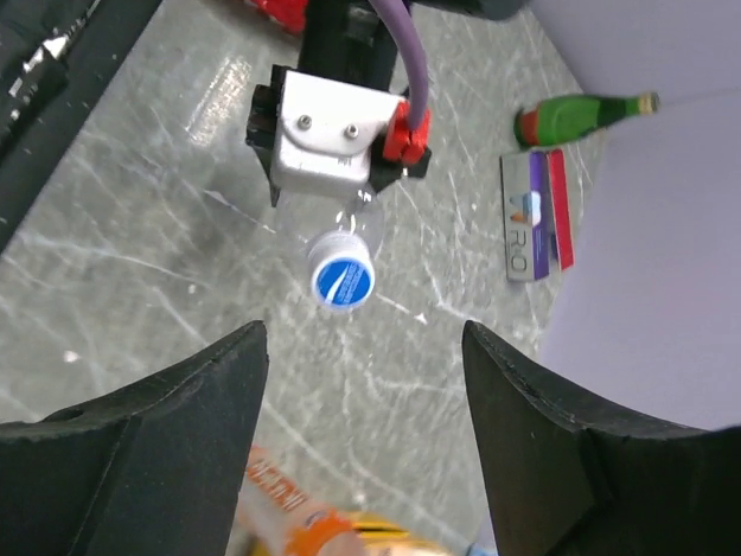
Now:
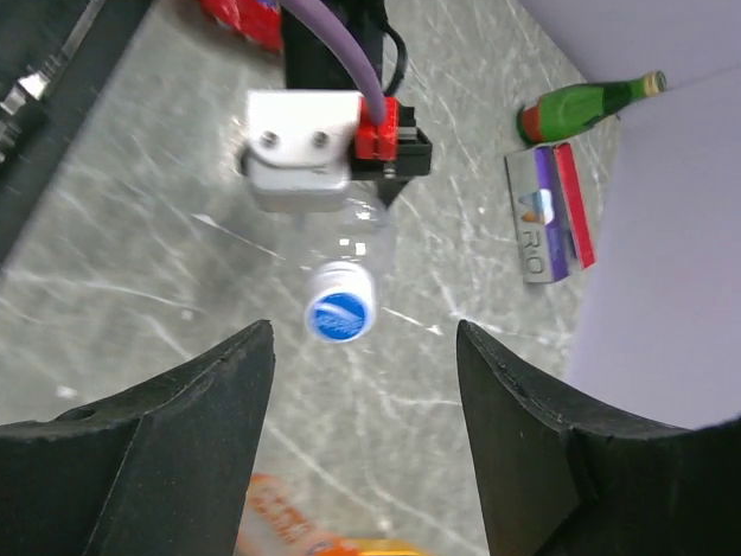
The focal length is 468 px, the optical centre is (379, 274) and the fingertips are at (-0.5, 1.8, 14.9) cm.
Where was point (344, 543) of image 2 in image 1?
[338, 514]
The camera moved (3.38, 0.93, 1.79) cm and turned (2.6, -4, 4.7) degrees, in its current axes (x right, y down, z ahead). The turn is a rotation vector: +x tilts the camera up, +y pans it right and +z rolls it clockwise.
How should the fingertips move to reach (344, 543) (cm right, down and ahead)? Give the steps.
In image 1: (338, 514)
Lens distortion: small
With the camera's turn undone = (338, 514) rotated by (-2.6, 4, -4.7) degrees = (391, 542)
Shift in x = 391 - 344 = 47 px
Pixels from centre = 391 - 379 = 12 px
Depth = (focal length * move right - pixels from centre * move ahead) / shift = (468 * 3.38 - 12 * 1.79) / 47 = (1581.84 - 21.48) / 47 = 1560.36 / 47 = 33.2 cm
Right of the camera ~ -2.5 cm
Down from the camera ~ 19.3 cm
From the fingertips = (right, down, depth) - fingertips = (-2.5, 19.3, 33.2) - (-0.5, 1.8, 14.9) = (-2.0, 17.5, 18.3) cm
Between the fingers? no
